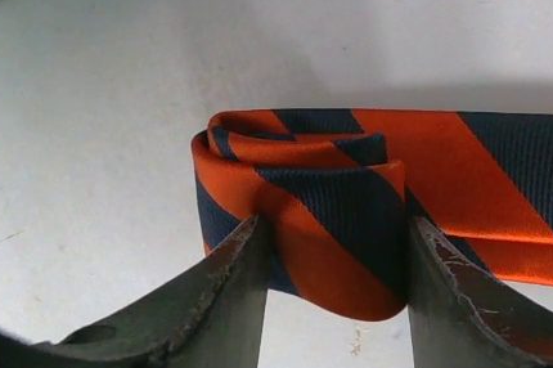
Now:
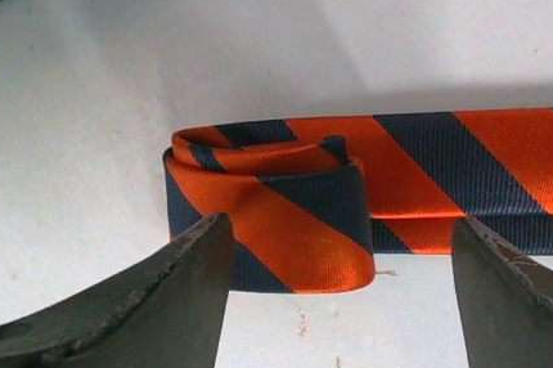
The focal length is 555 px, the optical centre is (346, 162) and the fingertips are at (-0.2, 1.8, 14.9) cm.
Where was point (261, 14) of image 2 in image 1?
out of view
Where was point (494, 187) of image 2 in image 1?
out of view
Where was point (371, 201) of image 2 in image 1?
[442, 214]
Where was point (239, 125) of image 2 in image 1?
[293, 111]
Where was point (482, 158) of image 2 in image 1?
out of view
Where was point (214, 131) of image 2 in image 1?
[268, 115]
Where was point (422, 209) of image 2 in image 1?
[508, 230]
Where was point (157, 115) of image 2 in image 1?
[217, 88]
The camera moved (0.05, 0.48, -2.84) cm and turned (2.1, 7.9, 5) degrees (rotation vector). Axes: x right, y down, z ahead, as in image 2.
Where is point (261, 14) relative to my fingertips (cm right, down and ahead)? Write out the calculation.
In image 1: out of view, so can't triangulate
Depth by eye ≈ 19.6 cm
Right of the camera = (x − centre x) × depth / focal length = (261 − 346) × 19.6 / 555 = -3.0 cm
Down from the camera = (y − centre y) × depth / focal length = (14 − 162) × 19.6 / 555 = -5.2 cm
From the fingertips = (right, down, depth) − fingertips = (-3.0, -5.2, 19.6) − (-0.2, 1.8, 14.9) = (-2.8, -7.0, 4.7) cm
Between the fingers? no
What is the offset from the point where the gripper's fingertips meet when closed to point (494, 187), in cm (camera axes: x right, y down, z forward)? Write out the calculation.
In image 1: out of view, so can't triangulate
Depth by eye ≈ 17.4 cm
Right of the camera = (x − centre x) × depth / focal length = (494 − 346) × 17.4 / 555 = 4.6 cm
Down from the camera = (y − centre y) × depth / focal length = (187 − 162) × 17.4 / 555 = 0.8 cm
From the fingertips = (right, down, depth) − fingertips = (4.6, 0.8, 17.4) − (-0.2, 1.8, 14.9) = (4.8, -1.0, 2.5) cm
Between the fingers? no
